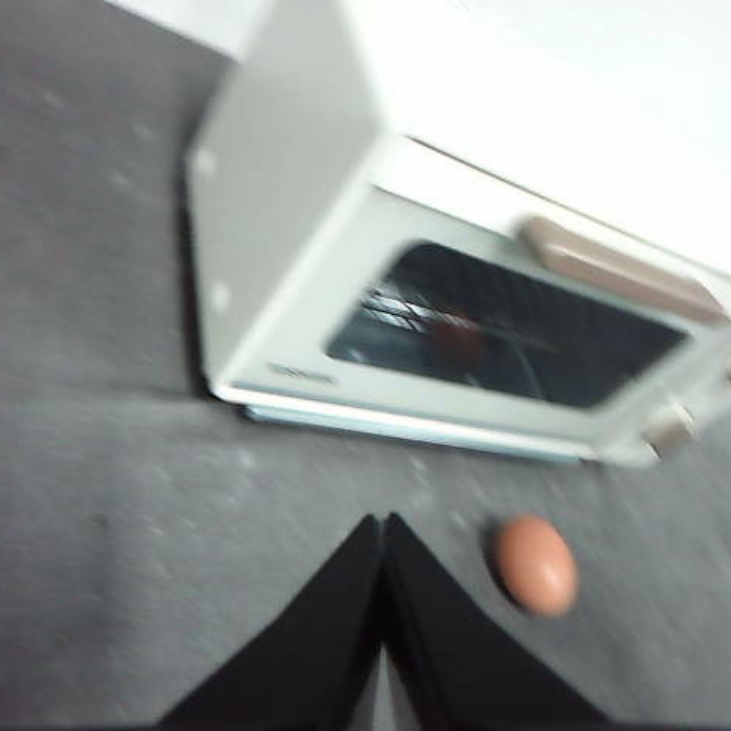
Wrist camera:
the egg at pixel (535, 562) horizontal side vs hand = right
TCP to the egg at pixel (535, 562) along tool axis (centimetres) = 24.0
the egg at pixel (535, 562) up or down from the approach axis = down
